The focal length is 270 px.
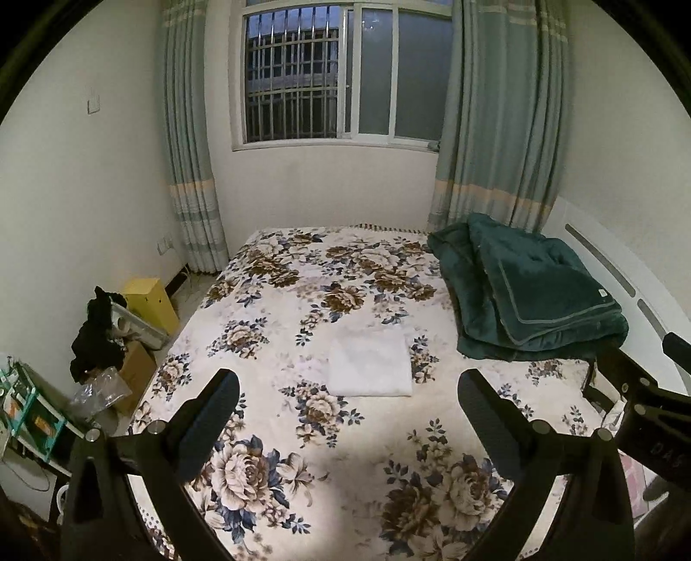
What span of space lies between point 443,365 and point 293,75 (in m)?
1.884

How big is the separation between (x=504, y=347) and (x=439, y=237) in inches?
26.10

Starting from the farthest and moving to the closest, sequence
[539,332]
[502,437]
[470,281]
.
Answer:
1. [470,281]
2. [539,332]
3. [502,437]

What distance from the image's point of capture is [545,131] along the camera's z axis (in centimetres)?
103.4

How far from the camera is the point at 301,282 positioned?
3.588 ft

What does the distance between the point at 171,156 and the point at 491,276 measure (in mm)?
1985

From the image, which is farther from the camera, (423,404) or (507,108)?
(507,108)

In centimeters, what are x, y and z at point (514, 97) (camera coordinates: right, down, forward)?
(99.9, -115.4, 98.4)

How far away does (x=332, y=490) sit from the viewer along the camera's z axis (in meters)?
0.483

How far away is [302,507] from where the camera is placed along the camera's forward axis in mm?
443

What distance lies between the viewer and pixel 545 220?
4.314 ft

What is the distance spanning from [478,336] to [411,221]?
105.1 centimetres

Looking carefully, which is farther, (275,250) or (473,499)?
(275,250)

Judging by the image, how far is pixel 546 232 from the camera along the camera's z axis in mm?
1297

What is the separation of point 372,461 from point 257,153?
68.20 inches

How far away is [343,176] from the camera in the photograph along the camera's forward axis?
1.519 meters

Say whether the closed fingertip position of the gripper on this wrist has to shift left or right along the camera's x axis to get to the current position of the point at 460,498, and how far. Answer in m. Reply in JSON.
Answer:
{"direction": "right", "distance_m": 0.279}

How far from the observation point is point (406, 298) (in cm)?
102.7

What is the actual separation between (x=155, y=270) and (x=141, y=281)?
0.316 metres

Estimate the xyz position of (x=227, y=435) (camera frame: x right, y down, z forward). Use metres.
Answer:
(-0.312, 0.376, 0.571)

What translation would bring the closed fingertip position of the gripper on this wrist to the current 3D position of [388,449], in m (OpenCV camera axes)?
(0.110, 0.358, 0.443)

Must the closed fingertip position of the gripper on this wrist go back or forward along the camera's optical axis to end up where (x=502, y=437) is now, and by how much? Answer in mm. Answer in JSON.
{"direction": "back", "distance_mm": 53}

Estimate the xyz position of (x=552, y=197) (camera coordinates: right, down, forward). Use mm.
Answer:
(1339, -615, 1228)

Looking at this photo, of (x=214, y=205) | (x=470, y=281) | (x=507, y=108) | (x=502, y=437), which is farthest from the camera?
(x=214, y=205)

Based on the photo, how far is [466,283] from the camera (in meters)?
0.881

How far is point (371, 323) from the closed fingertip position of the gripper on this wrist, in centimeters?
80.1
